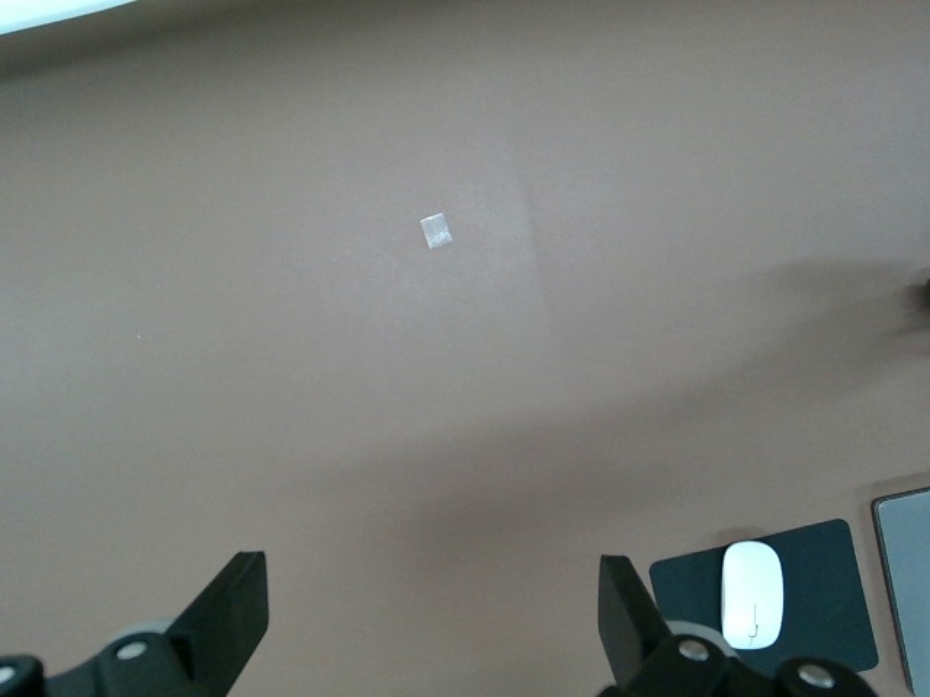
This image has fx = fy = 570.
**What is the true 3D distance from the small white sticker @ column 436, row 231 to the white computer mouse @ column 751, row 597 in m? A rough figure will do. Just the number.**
0.48

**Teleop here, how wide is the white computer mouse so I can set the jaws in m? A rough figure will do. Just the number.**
0.06

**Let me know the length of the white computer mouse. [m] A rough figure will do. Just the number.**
0.11

